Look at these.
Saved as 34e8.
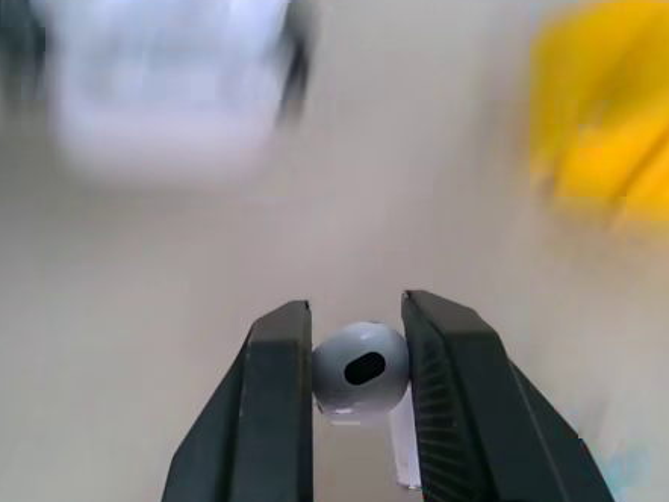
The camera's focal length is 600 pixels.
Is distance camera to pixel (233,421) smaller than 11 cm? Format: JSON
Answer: {"value": true}
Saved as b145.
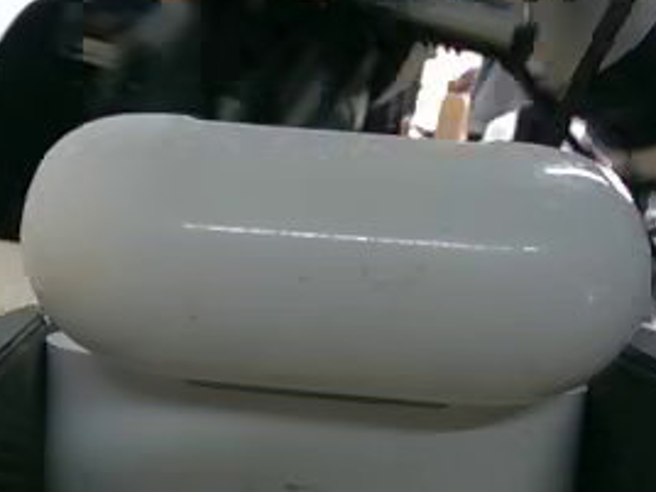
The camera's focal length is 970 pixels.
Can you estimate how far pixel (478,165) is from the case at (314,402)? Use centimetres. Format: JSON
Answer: {"value_cm": 2.4}
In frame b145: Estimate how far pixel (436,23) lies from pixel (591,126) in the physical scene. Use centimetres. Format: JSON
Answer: {"value_cm": 14.8}
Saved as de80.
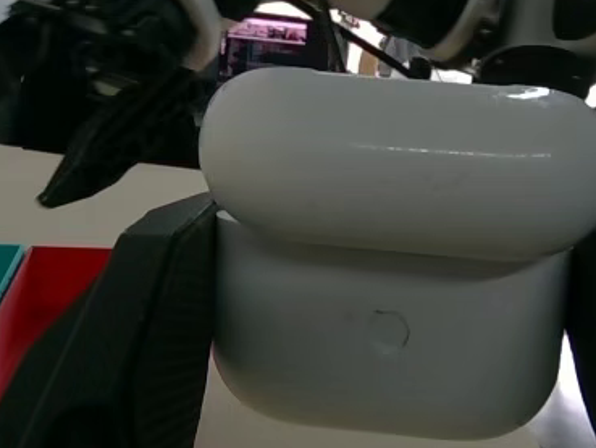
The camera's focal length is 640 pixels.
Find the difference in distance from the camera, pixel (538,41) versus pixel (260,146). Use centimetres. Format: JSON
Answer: {"value_cm": 26.3}
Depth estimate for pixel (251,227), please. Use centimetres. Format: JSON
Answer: {"value_cm": 8.3}
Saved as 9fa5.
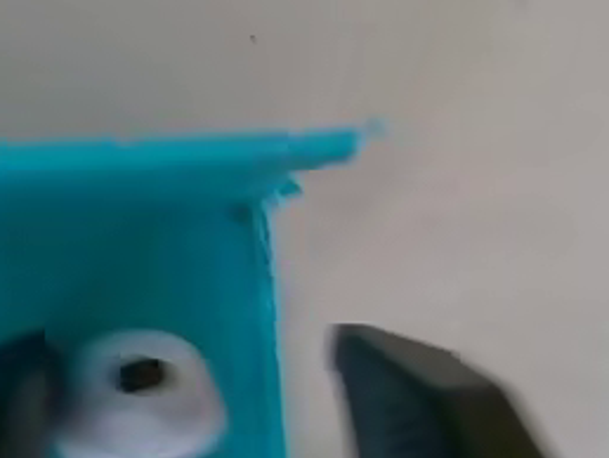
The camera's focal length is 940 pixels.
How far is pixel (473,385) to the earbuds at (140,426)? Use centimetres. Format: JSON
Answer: {"value_cm": 3.3}
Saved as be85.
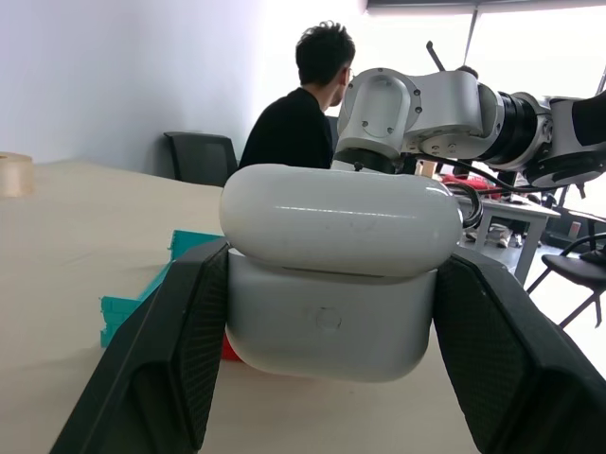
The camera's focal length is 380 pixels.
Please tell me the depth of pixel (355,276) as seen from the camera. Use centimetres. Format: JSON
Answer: {"value_cm": 8.2}
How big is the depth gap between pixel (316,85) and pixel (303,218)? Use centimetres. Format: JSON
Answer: {"value_cm": 92.0}
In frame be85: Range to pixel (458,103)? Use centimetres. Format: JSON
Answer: {"value_cm": 30.0}
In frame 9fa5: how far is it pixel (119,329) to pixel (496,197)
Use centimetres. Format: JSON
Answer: {"value_cm": 5.4}
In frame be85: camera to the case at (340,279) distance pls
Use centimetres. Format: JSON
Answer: {"value_cm": 8.3}
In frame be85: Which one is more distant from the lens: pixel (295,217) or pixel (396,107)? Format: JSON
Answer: {"value": "pixel (396,107)"}
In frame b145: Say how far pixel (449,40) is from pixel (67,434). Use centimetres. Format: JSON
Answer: {"value_cm": 17.1}
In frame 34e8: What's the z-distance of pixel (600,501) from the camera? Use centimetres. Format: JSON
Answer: {"value_cm": 6.0}
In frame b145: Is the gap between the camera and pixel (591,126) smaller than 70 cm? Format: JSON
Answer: {"value": true}
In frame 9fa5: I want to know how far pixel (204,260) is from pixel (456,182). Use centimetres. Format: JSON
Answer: {"value_cm": 3.5}
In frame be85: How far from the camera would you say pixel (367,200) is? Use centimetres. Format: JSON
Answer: {"value_cm": 7.7}
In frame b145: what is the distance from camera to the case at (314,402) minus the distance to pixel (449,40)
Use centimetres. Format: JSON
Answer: {"value_cm": -15.1}
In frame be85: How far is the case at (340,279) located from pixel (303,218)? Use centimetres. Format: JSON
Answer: {"value_cm": 1.7}
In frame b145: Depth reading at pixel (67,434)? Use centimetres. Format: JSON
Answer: {"value_cm": 8.3}
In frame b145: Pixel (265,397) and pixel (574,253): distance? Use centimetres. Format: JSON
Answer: {"value_cm": 2.8}
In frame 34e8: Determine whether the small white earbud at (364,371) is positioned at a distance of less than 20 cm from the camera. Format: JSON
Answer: {"value": true}
